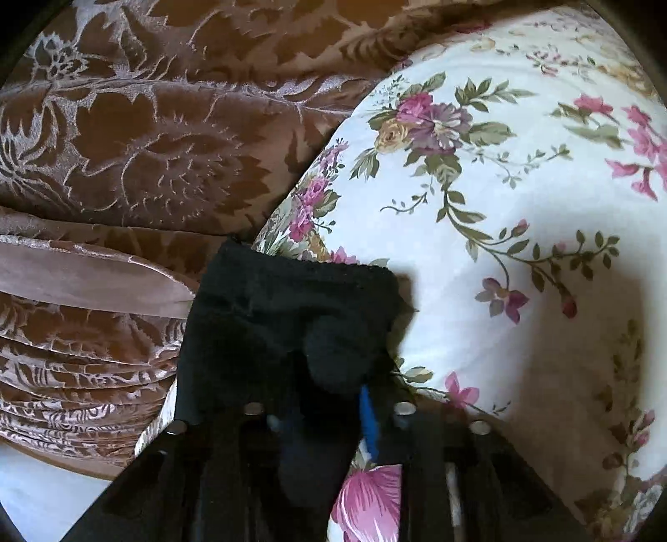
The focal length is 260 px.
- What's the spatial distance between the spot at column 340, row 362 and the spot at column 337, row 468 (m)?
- ~0.048m
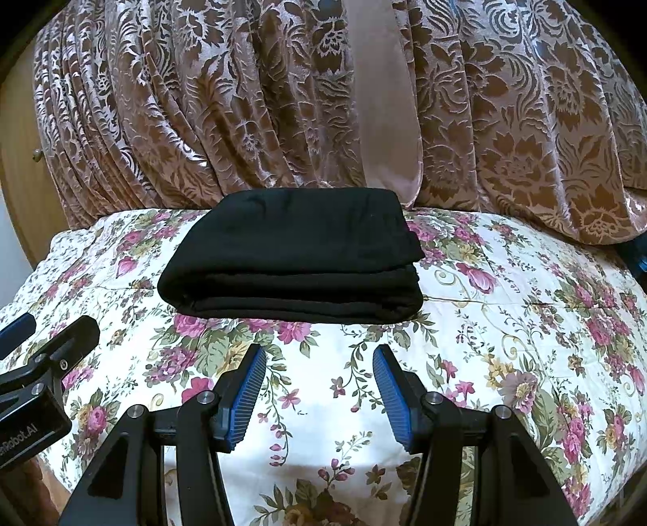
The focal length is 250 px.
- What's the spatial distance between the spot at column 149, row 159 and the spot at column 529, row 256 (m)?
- ~0.861m
